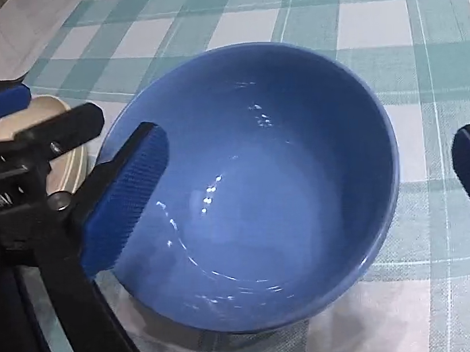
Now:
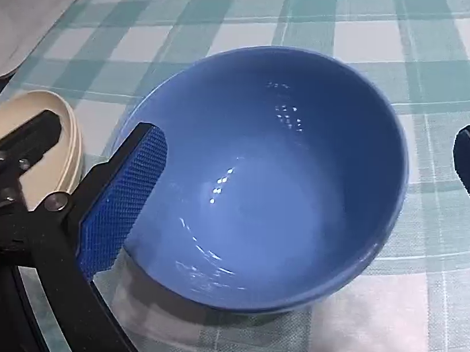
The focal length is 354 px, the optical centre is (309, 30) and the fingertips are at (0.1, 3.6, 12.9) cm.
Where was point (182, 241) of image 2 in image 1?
[169, 253]
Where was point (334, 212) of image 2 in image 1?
[330, 214]
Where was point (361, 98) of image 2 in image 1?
[352, 96]
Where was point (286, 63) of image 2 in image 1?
[277, 60]
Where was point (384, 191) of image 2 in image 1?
[375, 195]
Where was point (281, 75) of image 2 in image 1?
[273, 72]
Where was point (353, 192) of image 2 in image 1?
[347, 198]
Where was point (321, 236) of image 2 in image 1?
[317, 240]
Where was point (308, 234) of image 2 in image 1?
[305, 237]
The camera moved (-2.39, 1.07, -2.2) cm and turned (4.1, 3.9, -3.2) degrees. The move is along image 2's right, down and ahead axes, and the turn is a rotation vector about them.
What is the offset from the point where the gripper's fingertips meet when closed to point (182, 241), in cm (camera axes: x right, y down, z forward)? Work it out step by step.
Match in image 1: (169, 253)
Lens distortion: too large to triangulate
Estimated depth ≈ 17.6 cm
Right of the camera ≈ -7.7 cm
Down from the camera ≈ 12.8 cm
Offset = (right, down, depth) - fingertips = (-7.7, 12.8, 17.6) - (0.1, 3.6, 12.9) = (-7.8, 9.2, 4.7) cm
If I closed now, would that point be between the fingertips? no
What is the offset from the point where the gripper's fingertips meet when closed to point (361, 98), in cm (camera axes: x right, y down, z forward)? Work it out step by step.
Match in image 1: (352, 96)
Lens distortion: small
Corrected for the turn = (352, 96) rotated by (-4.1, -3.9, 3.2) degrees = (324, 124)
Parallax in x = 324 - 361 = -37 px
Pixels from centre = 324 - 309 = 15 px
Depth = (focal length · move right - pixels from centre · move ahead) / parallax = (354 · (-2.39) - 15 · (-2.2)) / (-37) = (-846.06 - (-33)) / (-37) = -813.06 / (-37) = 22.0 cm
Right of the camera = (x - centre x) · depth / focal length = (361 - 309) · 22.0 / 354 = 3.2 cm
Down from the camera = (y - centre y) · depth / focal length = (98 - 30) · 22.0 / 354 = 4.2 cm
Offset = (right, down, depth) - fingertips = (3.2, 4.2, 22.0) - (0.1, 3.6, 12.9) = (3.1, 0.6, 9.1) cm
If I closed now, would that point be between the fingertips? no
